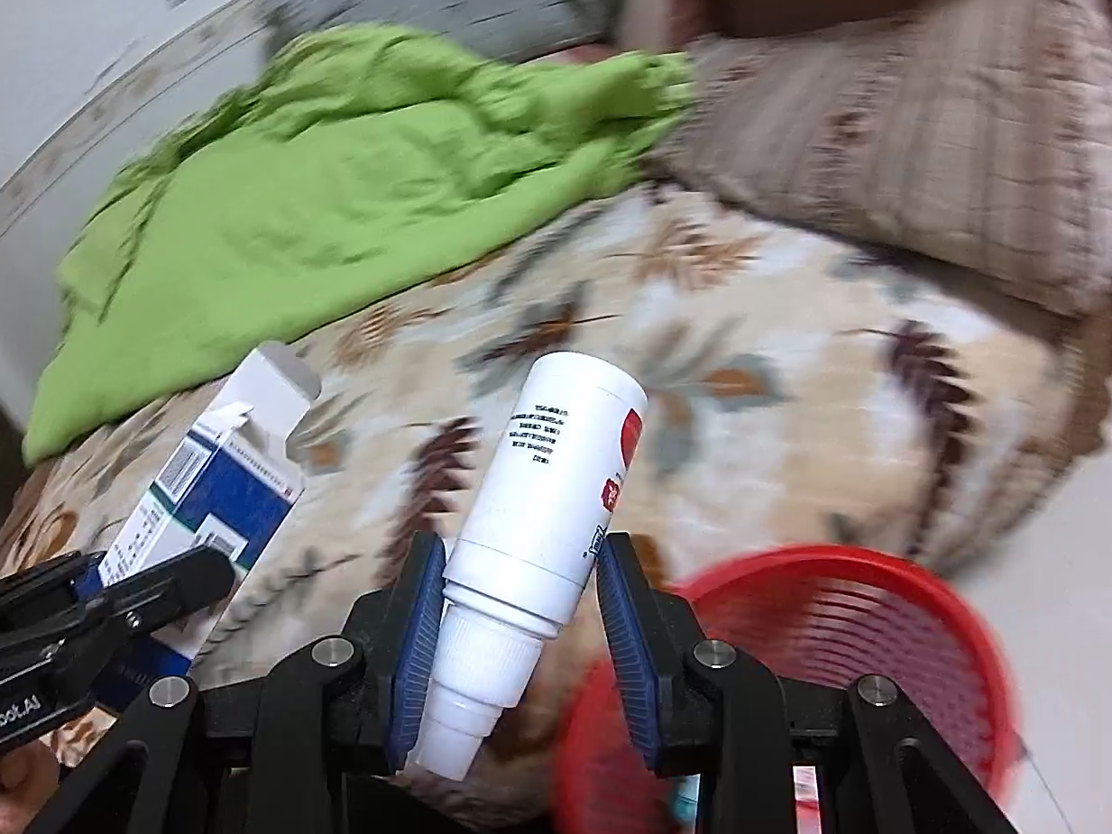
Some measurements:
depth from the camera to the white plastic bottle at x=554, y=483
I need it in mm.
Depth: 110 millimeters.
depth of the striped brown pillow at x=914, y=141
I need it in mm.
Depth: 335 millimeters.
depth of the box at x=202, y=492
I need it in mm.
Depth: 157 millimeters.
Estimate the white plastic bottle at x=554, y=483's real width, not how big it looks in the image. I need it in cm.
Just about 2.8 centimeters.
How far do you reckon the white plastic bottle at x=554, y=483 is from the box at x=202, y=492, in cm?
They're about 11.9 centimeters apart.
